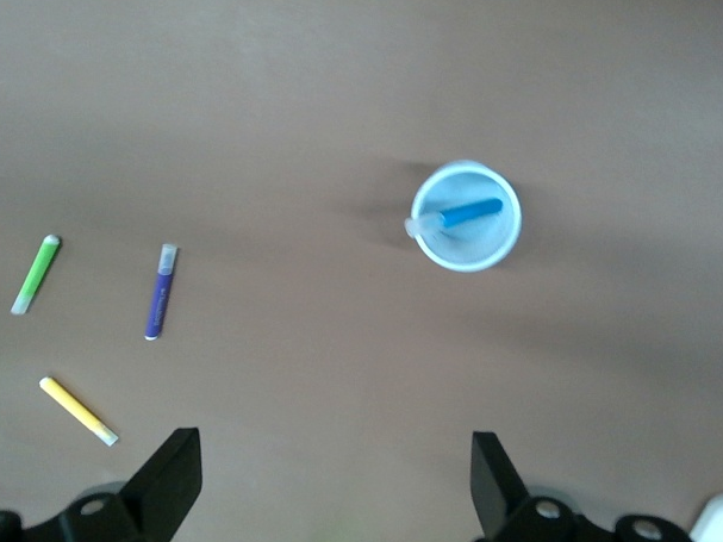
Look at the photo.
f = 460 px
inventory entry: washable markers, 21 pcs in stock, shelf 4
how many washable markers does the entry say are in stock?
the entry says there are 21 pcs in stock.

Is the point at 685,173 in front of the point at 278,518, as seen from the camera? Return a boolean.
True

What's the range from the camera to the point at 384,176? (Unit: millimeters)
About 483 millimeters

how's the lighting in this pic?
it's fairly dim and even, with soft shadows on the surface.

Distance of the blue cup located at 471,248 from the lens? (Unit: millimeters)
About 446 millimeters

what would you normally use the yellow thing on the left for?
it looks like a marker, so it's for drawing or colouring.

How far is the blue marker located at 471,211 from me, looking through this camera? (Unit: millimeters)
About 428 millimeters

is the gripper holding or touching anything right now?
no, nothing

